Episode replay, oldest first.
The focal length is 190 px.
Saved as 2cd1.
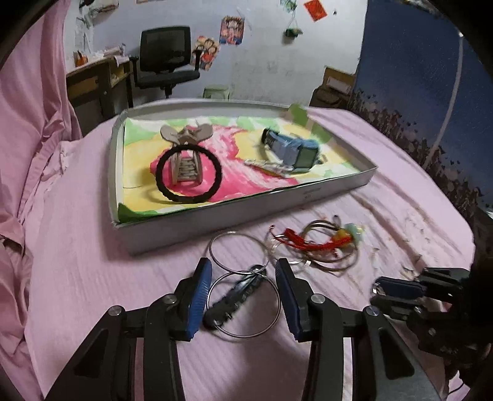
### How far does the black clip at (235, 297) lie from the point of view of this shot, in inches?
Depth: 4.3 inches.

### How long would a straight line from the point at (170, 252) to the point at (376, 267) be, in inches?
It comes to 7.3 inches.

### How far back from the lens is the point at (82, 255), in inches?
4.2 inches.

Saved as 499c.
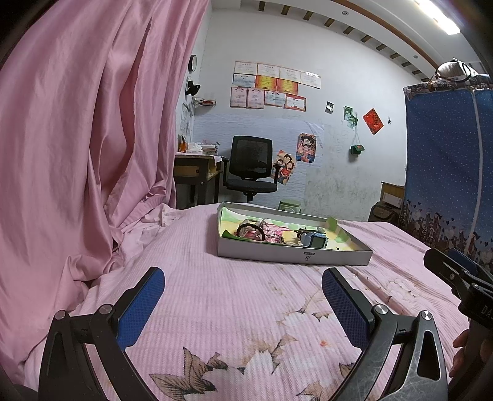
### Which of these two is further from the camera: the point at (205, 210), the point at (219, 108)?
The point at (219, 108) is the more distant one.

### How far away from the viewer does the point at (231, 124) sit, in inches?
81.2 inches from the camera.

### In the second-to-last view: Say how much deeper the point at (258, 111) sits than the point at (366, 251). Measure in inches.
The point at (258, 111) is 7.5 inches farther back.

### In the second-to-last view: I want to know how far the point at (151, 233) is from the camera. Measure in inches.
4.3 inches from the camera.

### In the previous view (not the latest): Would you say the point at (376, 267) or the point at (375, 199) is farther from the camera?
the point at (375, 199)

